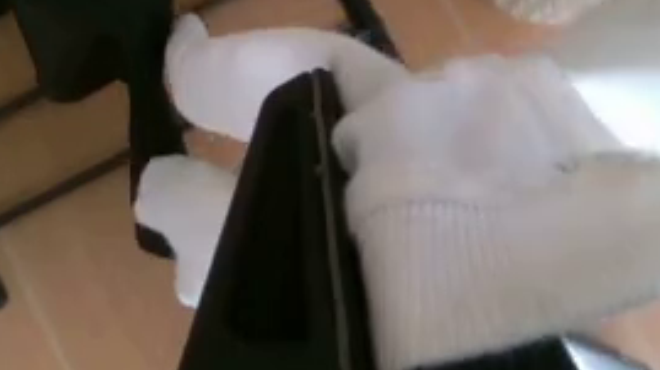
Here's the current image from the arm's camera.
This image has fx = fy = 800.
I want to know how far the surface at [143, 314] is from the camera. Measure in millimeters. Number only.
1262

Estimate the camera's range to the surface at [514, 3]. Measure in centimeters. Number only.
121.3

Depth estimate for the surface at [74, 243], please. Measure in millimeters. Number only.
1265

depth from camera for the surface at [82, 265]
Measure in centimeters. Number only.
126.3

